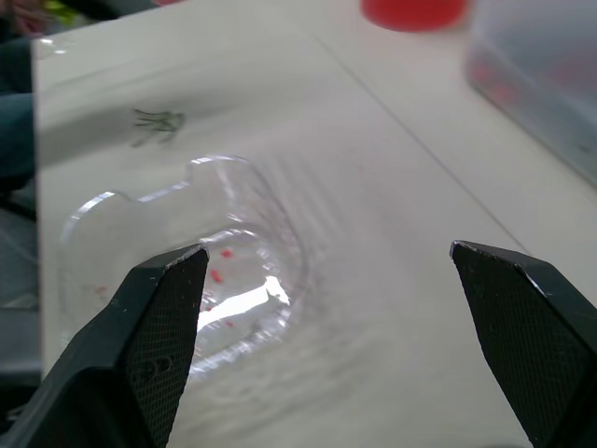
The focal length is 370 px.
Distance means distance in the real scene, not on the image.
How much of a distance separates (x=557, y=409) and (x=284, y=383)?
0.219 meters

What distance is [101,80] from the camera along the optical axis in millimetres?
506

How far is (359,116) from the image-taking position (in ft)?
1.391

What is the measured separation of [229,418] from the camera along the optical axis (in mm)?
248

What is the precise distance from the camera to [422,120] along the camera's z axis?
1.352ft

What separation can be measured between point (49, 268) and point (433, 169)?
372 millimetres

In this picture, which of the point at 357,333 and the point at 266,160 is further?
the point at 266,160

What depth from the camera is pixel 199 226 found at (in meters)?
0.345

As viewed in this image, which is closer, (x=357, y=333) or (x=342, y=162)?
(x=357, y=333)

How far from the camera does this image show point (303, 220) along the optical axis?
340 millimetres

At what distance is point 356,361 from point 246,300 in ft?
0.325

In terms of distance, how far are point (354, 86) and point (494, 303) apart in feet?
1.392

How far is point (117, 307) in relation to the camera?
64mm

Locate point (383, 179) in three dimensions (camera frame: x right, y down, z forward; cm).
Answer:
(8.2, -4.6, 36.4)

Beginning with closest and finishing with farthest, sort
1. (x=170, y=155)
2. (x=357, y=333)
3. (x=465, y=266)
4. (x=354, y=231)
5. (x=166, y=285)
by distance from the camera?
1. (x=166, y=285)
2. (x=465, y=266)
3. (x=357, y=333)
4. (x=354, y=231)
5. (x=170, y=155)

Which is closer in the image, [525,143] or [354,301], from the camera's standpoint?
[354,301]

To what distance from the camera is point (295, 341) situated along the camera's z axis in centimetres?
27.5

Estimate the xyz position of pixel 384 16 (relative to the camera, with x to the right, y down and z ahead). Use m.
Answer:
(0.116, -0.293, 0.505)

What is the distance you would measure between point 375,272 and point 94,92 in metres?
0.448

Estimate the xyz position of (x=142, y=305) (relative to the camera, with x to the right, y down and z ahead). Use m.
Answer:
(-0.028, 0.014, 0.064)

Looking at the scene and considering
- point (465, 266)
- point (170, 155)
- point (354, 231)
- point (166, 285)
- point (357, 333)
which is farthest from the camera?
point (170, 155)

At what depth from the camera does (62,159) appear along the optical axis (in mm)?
417

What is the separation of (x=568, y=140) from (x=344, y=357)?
0.956 feet
